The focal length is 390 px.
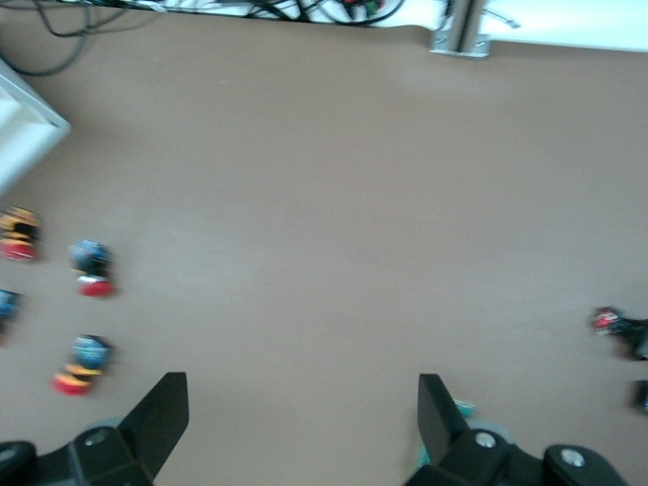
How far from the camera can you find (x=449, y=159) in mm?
554

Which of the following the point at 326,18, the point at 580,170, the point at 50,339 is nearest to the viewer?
the point at 580,170

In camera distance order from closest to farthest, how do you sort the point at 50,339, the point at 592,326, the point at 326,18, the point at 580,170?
the point at 592,326 < the point at 580,170 < the point at 50,339 < the point at 326,18

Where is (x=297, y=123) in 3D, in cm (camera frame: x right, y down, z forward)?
(-4.6, -19.0, 59.9)

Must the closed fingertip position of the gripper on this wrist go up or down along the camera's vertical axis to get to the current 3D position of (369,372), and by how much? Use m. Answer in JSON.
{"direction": "down", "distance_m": 0.096}

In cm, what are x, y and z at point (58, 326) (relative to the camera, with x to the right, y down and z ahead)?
(-39.3, 11.6, 56.8)

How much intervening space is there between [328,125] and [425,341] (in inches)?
13.45

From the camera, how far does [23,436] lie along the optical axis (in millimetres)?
533

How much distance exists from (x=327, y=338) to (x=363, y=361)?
55 millimetres

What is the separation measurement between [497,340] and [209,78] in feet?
1.926

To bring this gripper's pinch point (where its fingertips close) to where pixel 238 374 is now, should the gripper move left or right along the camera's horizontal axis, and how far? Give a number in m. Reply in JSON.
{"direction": "left", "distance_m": 0.107}

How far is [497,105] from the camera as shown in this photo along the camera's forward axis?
565mm

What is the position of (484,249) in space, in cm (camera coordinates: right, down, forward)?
(20.8, 0.3, 51.7)

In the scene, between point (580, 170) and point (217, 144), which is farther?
point (217, 144)

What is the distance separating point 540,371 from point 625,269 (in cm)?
16.9

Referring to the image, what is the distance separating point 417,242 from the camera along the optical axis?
0.531 meters

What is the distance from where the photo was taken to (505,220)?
523 millimetres

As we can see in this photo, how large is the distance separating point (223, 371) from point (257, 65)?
476 millimetres

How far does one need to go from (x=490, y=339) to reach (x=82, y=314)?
567 millimetres

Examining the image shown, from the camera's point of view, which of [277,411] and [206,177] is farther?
[206,177]

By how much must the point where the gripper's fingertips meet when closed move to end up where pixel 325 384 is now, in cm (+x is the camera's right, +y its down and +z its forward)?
(0.8, 11.3, 33.6)

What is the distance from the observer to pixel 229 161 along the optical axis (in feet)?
1.963

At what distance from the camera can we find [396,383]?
0.490 meters

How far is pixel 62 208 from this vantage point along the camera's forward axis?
61.6cm

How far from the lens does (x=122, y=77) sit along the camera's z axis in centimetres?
66.5

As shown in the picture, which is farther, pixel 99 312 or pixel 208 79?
pixel 208 79

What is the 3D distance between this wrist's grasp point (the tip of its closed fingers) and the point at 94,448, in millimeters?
81
